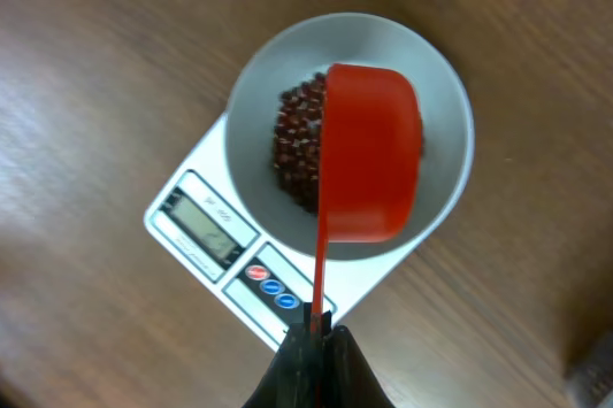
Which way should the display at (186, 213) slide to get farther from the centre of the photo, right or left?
Left.

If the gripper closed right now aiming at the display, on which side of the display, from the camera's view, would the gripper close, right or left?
Right.

